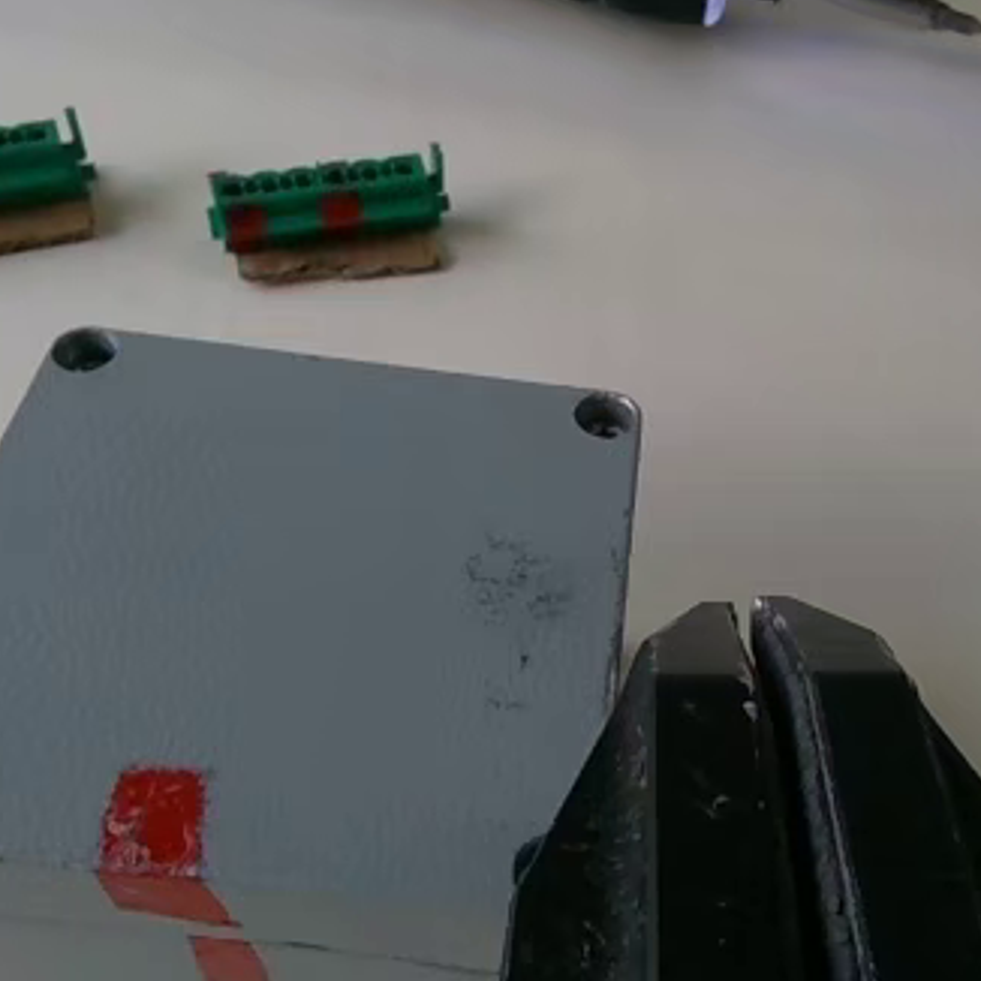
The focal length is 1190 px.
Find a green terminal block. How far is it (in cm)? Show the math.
Position in the image: (377, 194)
Edges: (208, 215), (444, 186)
Apparent span = √((444 - 208)² + (215 - 186)²) = 238 px
Real span ≈ 4.9 cm
Depth = focal length × real span / apparent span = 1190 × 4.9 / 238 = 24.5 cm
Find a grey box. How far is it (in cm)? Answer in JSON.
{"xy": [245, 681], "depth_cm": 12.5}
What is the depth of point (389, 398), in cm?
15.2
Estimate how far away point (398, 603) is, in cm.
13.3
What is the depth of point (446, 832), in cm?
11.7
